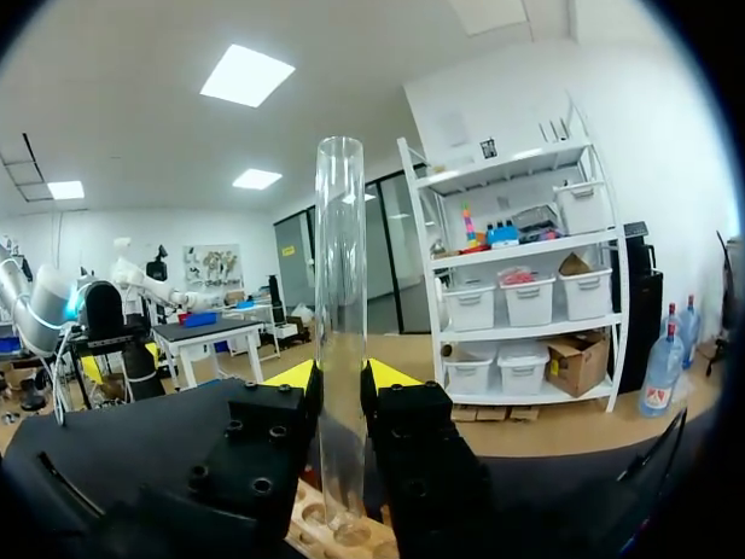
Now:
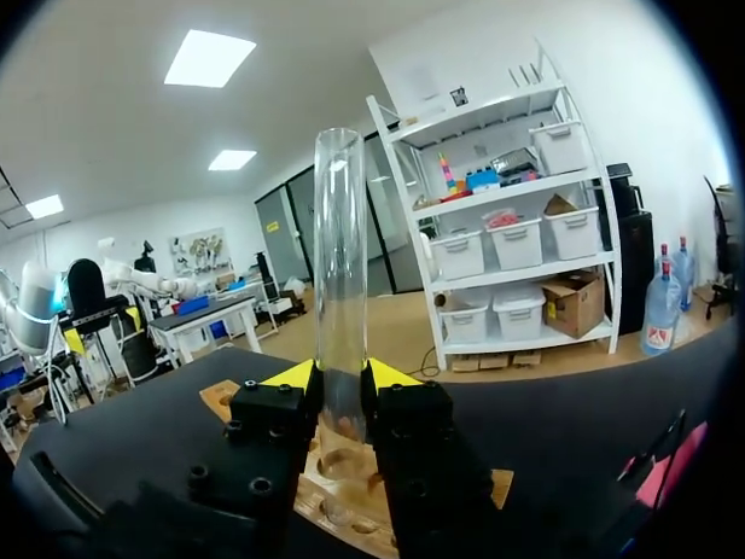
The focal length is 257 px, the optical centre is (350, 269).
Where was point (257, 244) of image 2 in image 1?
[271, 266]
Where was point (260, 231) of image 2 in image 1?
[275, 253]
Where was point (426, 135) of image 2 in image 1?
[452, 184]
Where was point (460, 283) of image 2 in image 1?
[468, 335]
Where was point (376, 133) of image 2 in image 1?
[401, 172]
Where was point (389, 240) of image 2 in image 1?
[402, 280]
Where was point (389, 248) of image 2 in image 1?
[401, 285]
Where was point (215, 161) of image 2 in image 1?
[240, 178]
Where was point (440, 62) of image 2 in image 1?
[472, 108]
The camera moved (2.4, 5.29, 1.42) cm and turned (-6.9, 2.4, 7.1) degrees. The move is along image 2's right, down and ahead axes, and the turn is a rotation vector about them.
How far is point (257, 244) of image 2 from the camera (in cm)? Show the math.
Match in image 1: (271, 266)
Lens distortion: small
With the camera's turn undone = (271, 266) rotated by (6.9, -2.4, -7.1) degrees = (257, 245)
Disparity in y = 245 − 244 = 1 px, too small to triangulate
Estimated depth ≈ 494.5 cm
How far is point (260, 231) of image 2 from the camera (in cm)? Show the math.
Match in image 1: (275, 253)
Lens distortion: small
With the camera's turn undone = (275, 253) rotated by (6.9, -2.4, -7.1) degrees = (259, 232)
Disparity in x = 259 − 260 = -1 px, too small to triangulate
Estimated depth ≈ 507.7 cm
